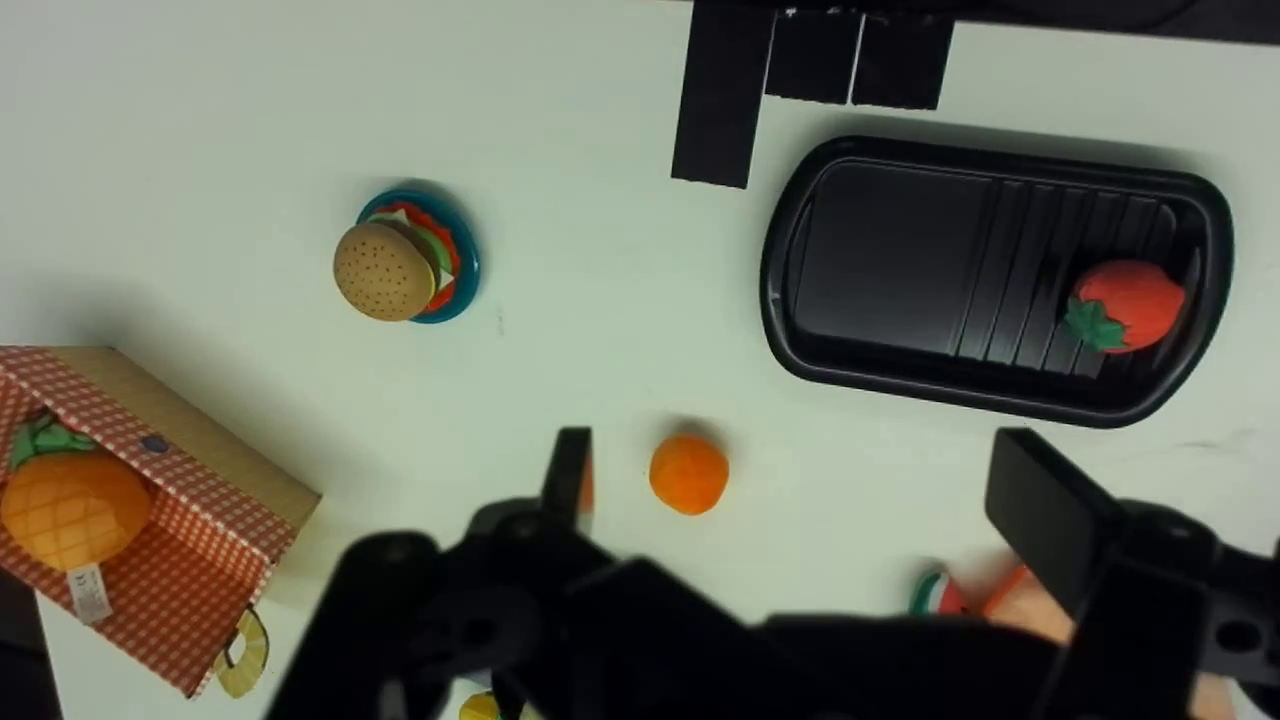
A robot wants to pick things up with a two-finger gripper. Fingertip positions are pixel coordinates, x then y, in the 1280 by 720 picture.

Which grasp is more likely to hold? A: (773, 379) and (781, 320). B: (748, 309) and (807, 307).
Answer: B

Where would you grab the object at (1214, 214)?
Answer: [[938, 407], [954, 347]]

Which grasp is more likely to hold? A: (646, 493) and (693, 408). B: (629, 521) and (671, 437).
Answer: A

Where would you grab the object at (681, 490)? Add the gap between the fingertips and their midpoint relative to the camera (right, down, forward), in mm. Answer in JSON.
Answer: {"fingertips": [[641, 447], [741, 480]], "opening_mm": 76, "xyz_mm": [35, 74, 533]}

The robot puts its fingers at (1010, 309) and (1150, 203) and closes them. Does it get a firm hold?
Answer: No

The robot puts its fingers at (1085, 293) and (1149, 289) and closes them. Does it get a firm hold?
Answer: No

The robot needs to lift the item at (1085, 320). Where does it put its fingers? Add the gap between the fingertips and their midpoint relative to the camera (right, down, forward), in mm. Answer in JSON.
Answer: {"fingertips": [[1063, 350], [1160, 245]], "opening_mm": 76, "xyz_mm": [273, -37, 430]}

